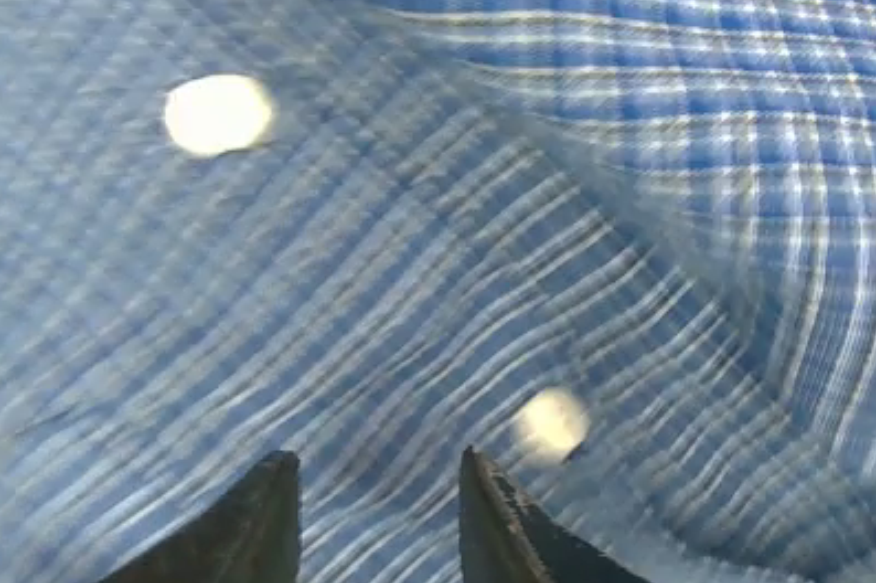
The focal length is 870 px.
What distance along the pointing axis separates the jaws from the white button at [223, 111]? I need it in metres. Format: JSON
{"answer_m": 0.039}
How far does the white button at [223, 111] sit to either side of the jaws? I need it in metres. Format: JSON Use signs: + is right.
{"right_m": -0.025}
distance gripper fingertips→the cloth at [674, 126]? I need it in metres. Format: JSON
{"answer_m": 0.073}
